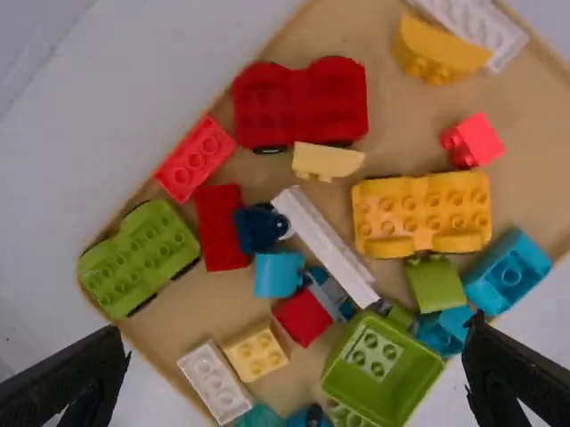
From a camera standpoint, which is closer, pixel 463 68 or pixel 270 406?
pixel 463 68

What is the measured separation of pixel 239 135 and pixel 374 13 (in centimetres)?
13.8

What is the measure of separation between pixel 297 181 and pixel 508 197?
0.161m

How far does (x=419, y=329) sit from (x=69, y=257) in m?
0.299

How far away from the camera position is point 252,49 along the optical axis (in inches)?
10.72

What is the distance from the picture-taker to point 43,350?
31.1 cm

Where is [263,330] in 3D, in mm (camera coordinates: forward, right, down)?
(269, -23, 88)

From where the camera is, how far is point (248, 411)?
0.281m

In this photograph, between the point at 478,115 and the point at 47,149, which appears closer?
the point at 478,115

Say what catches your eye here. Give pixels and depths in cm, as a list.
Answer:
- curved yellow block (436, 49): 23.0 cm
- white bar (324, 246): 23.7 cm
- red car (301, 101): 24.2 cm
- white plate (471, 26): 24.3 cm
- small green block (436, 283): 24.8 cm
- cream wedge (326, 162): 24.0 cm

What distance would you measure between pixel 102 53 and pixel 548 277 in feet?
1.308

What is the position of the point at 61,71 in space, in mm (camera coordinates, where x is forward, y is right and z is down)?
(289, -194, -122)

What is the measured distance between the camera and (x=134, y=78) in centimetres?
28.4

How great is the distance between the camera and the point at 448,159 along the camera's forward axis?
0.263 metres

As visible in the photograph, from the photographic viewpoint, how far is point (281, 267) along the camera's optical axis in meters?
0.254

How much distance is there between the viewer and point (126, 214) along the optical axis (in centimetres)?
28.4

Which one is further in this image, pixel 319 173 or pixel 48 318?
pixel 48 318

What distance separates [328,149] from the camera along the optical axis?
239mm
